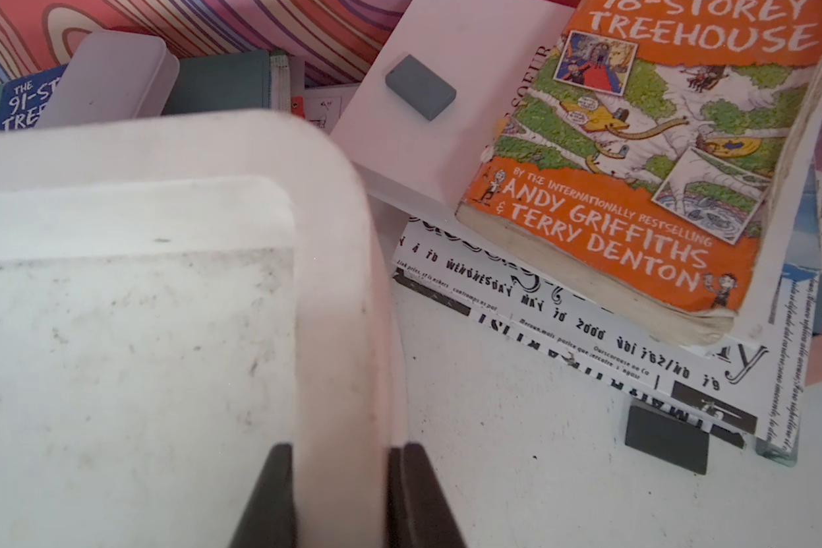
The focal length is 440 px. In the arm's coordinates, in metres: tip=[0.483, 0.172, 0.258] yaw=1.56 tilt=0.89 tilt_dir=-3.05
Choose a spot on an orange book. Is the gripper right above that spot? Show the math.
Orange book: pixel (637, 171)
Where the gripper would land: (357, 471)
Error right in the image ≈ 0.133 m
Error up in the image ≈ 0.125 m
Image right, in the arm's axes = (cos(yaw), sin(yaw)) = (cos(1.56), sin(1.56)) = (0.011, 1.000)
Image up, in the arm's axes = (-sin(yaw), cos(yaw)) = (-1.000, 0.011)
Move = error right × image right + error up × image up = 0.133 × (0.011, 1.000) + 0.125 × (-1.000, 0.011) = (-0.124, 0.134) m
New position = tip + move = (0.483, 0.172) + (-0.124, 0.134) = (0.359, 0.306) m
Length of the move = √((-0.124)² + 0.134²) = 0.183 m
Lined up (within 0.02 m)? 0.183 ≥ 0.02, so no
